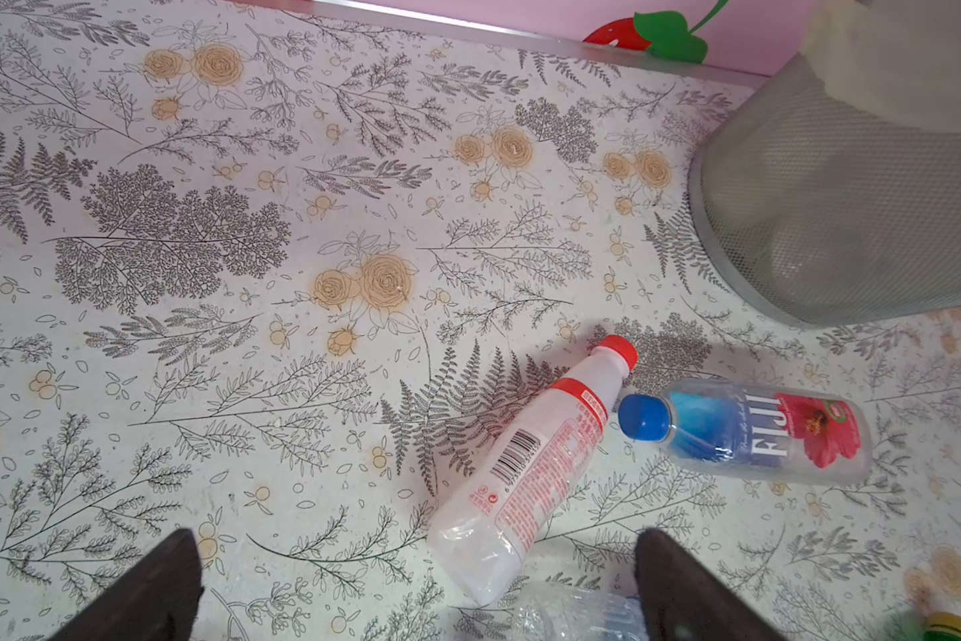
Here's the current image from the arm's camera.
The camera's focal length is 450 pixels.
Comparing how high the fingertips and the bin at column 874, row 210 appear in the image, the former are lower.
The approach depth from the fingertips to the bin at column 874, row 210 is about 22.4 cm.
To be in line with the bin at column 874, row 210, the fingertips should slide 29.7 cm to the right.
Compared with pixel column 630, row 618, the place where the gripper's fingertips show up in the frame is higher.
